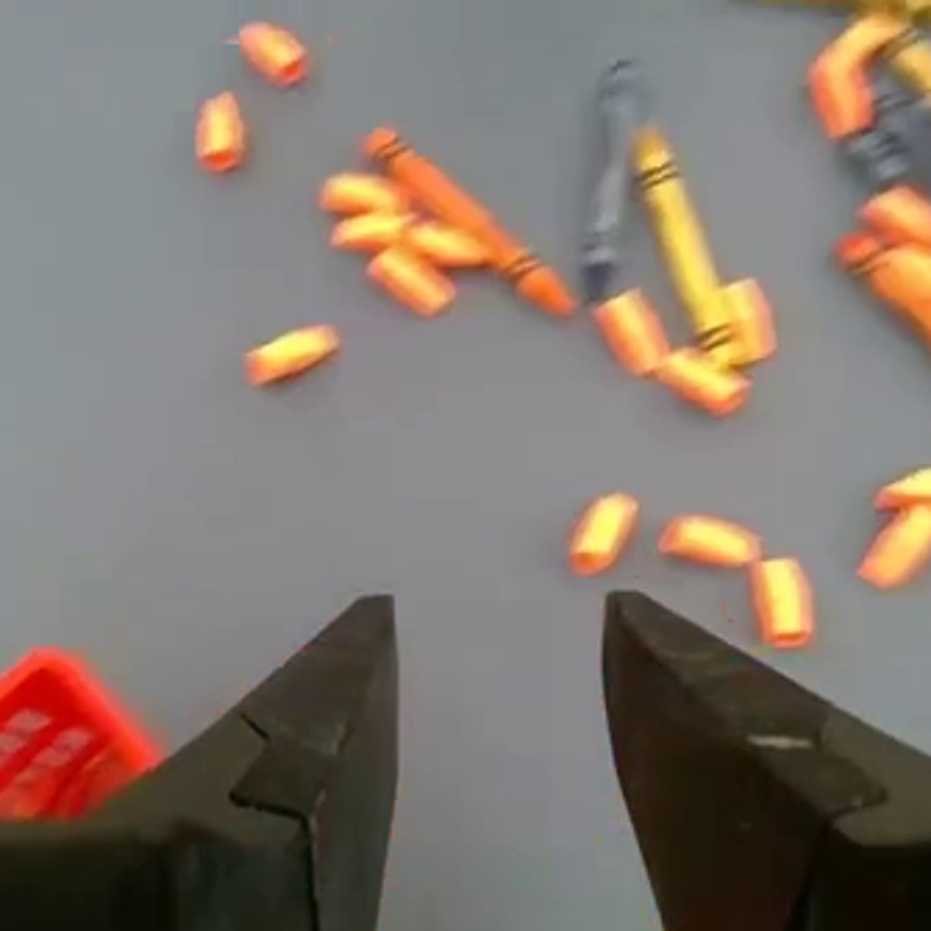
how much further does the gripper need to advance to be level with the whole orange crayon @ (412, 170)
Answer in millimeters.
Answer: 220 millimeters
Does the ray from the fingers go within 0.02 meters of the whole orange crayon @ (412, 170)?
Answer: no
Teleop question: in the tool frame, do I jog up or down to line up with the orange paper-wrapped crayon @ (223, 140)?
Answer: up
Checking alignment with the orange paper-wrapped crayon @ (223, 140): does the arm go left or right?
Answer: left
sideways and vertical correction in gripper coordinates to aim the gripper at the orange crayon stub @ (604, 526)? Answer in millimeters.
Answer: right by 44 millimeters, down by 43 millimeters
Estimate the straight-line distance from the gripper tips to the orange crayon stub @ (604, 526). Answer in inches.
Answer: 6.1 inches
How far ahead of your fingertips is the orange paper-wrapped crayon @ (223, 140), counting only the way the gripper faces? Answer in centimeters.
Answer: 22.3 centimeters
